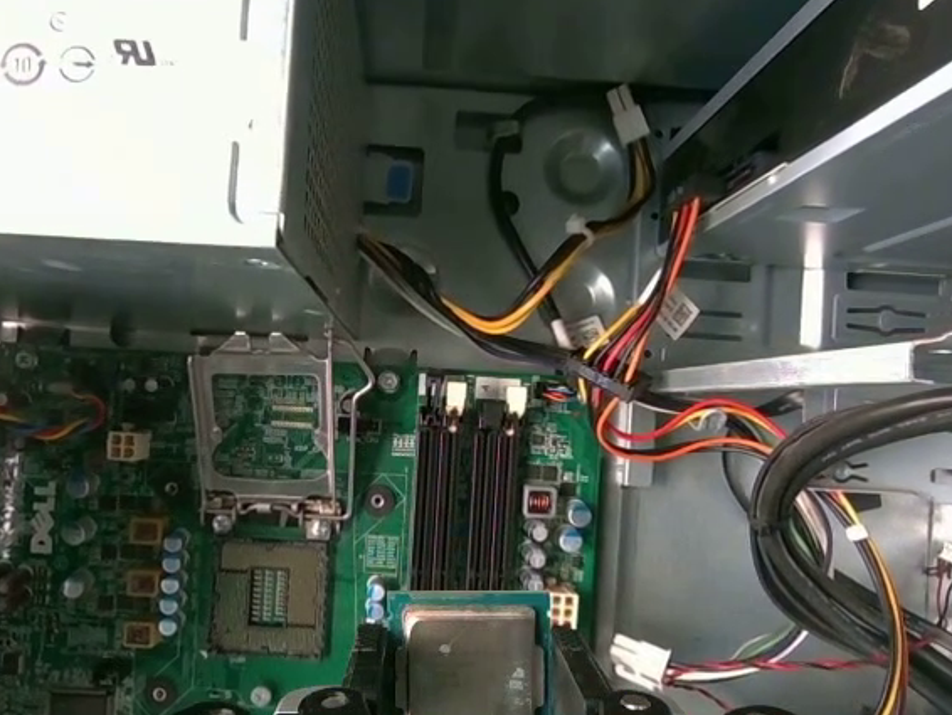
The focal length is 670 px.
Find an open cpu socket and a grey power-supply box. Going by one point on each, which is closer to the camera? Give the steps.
Open cpu socket: at (275, 599), depth ≈ 24.0 cm
Grey power-supply box: at (71, 121), depth ≈ 10.0 cm
Depths: 10.0 < 24.0
Closer to the camera: grey power-supply box
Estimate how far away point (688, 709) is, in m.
0.26
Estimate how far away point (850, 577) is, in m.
0.26
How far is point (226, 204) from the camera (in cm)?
10.1
